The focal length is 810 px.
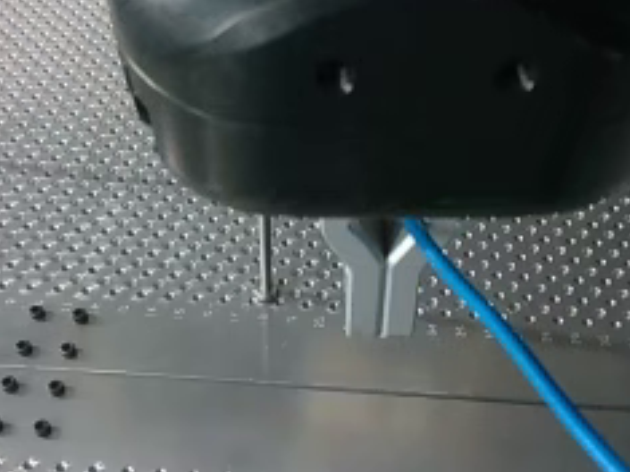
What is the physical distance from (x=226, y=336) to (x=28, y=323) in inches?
5.46

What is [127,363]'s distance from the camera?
21.49 inches

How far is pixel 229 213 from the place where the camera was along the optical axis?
653 mm

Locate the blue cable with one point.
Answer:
[548, 390]

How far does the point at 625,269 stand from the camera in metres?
0.619

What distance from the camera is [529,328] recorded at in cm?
57.6

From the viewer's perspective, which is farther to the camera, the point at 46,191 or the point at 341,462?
the point at 46,191

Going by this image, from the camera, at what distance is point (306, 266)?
0.612m

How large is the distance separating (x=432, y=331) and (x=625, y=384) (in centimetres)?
13.2

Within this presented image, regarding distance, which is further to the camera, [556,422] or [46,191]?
[46,191]

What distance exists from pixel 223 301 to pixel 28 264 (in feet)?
0.494

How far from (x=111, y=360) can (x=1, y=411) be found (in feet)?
0.245

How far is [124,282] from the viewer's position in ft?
1.957

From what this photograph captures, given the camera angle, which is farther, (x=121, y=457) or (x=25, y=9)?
(x=25, y=9)

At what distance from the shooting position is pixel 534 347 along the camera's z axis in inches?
22.25

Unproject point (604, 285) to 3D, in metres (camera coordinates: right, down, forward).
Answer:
(0.215, 0.037, 0.607)

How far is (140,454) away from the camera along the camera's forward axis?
1.637ft

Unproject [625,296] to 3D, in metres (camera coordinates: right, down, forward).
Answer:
(0.229, 0.045, 0.601)
